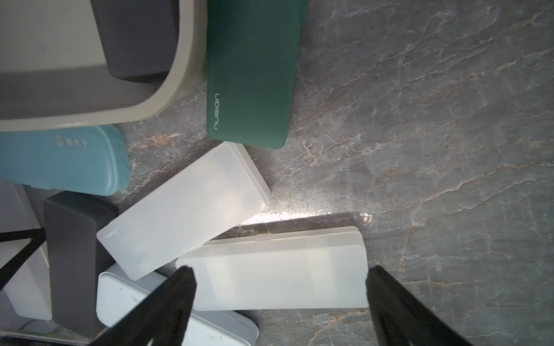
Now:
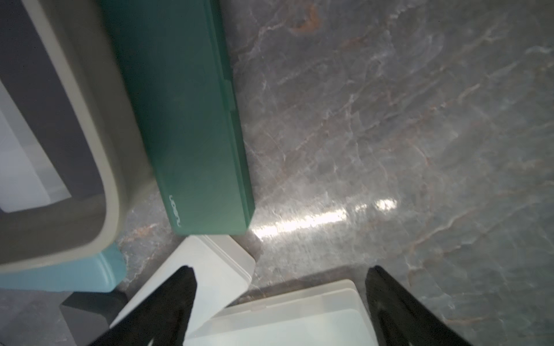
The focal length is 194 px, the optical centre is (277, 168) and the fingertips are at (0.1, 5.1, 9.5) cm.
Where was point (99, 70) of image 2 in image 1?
out of view
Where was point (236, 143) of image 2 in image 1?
[296, 58]
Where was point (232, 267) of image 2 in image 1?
[255, 185]
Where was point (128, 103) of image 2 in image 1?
out of view
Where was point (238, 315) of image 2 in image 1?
[241, 243]
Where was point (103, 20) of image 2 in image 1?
out of view
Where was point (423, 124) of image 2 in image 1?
[461, 87]
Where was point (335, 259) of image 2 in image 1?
[348, 203]
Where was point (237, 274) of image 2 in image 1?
[258, 193]
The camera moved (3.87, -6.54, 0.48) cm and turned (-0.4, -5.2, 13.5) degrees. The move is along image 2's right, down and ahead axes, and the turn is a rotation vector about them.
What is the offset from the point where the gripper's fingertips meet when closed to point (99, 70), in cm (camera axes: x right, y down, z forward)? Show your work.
In image 1: out of view, so can't triangulate
Depth by eye ≈ 12.3 cm
Right of the camera ≈ -11.4 cm
Down from the camera ≈ -5.8 cm
Offset = (right, down, depth) - fingertips = (-11.4, -5.8, 12.3) - (0.1, 5.1, 9.5) = (-11.5, -10.9, 2.8) cm
Between the fingers? no
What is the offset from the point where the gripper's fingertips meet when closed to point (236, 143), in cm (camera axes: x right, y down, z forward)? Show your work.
In image 1: (296, 58)
Lens distortion: small
With the camera's turn undone = (296, 58) rotated by (0.4, 5.2, -13.5) degrees = (287, 52)
Parallax in y = 52 - 143 = -91 px
Pixels from centre = 52 - 168 = -116 px
Depth = (focal length * move down - pixels from centre * move ahead) / parallax = (194 * (-6.54) - (-116) * 0.48) / (-91) = (-1268.76 - (-55.68)) / (-91) = -1213.08 / (-91) = 13.3 cm
Right of the camera = (x - centre x) * depth / focal length = (236 - 277) * 13.3 / 194 = -2.8 cm
Down from the camera = (y - centre y) * depth / focal length = (143 - 168) * 13.3 / 194 = -1.7 cm
Offset = (right, down, depth) - fingertips = (-2.8, -1.7, 13.3) - (0.1, 5.1, 9.5) = (-2.9, -6.8, 3.8) cm
Between the fingers? no
